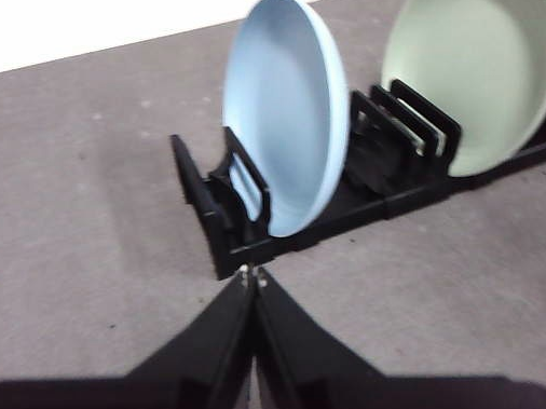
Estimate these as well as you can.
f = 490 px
please estimate depth for the point at column 451, row 193
Answer in a sentence.
Along the camera's viewing axis, the point at column 451, row 193 is 47.7 centimeters out.
The point at column 331, row 133 from the point at column 378, row 218, distance? Answer in a sentence.
A string stretched from the point at column 331, row 133 to the point at column 378, row 218 would measure 14.8 centimeters.
How far off is the point at column 247, row 323 from whoever took this picture? Answer in a sentence.
The picture puts the point at column 247, row 323 at a depth of 11.0 centimeters.
The point at column 331, row 133 and the point at column 378, row 218: which is further from the camera? Answer in a sentence.
Between the point at column 331, row 133 and the point at column 378, row 218, the object deeper in the scene is the point at column 378, row 218.
Distance of the point at column 106, row 266 from camera < 23 centimeters? Return a boolean.
false
Who's closer to the camera, the point at column 444, row 362 or the point at column 475, row 225? Answer in a sentence.
The nearer to the camera, of the point at column 444, row 362 and the point at column 475, row 225, is the point at column 444, row 362.
Could you tell me how far apart the point at column 247, row 323 and the point at column 451, row 193 really are? Answer in a sentence.
distance from the point at column 247, row 323 to the point at column 451, row 193 is roughly 40.9 centimeters
Tell me how far it is between the point at column 444, row 362 and the point at column 106, row 266. Answer in a sentence.
The direct distance between the point at column 444, row 362 and the point at column 106, row 266 works out to 28.5 centimeters.
